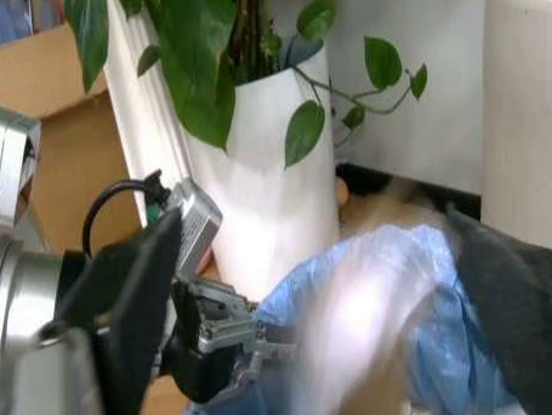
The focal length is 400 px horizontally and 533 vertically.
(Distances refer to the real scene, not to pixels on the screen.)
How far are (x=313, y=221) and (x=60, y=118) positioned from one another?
2.631 ft

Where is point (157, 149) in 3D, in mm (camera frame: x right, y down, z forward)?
(-350, -127, 1166)

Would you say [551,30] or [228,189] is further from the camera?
[228,189]

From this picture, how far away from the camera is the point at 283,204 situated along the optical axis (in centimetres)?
88.2

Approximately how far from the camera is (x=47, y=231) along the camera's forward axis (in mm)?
1208

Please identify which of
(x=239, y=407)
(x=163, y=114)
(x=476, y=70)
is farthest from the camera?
(x=163, y=114)

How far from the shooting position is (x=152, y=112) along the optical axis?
112.8 cm

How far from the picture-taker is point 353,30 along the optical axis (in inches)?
45.39

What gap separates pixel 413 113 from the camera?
3.547ft

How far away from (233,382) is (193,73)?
0.51 metres

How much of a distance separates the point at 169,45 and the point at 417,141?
70.8cm

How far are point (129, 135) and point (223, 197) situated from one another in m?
0.43

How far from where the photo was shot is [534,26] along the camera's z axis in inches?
14.18

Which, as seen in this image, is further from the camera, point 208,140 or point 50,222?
point 50,222

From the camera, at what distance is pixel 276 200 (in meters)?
0.87

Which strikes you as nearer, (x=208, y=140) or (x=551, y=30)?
(x=551, y=30)

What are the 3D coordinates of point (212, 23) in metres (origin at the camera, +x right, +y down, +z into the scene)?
(-0.097, -0.214, 0.618)

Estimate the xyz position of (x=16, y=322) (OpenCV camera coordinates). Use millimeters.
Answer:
(-147, 49, 219)

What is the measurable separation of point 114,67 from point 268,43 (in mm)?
506

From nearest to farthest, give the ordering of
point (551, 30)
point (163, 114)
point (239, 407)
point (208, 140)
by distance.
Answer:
point (239, 407)
point (551, 30)
point (208, 140)
point (163, 114)

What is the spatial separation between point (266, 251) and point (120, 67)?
578mm

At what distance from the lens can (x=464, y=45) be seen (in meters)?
0.93

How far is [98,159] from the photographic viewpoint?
1264 millimetres
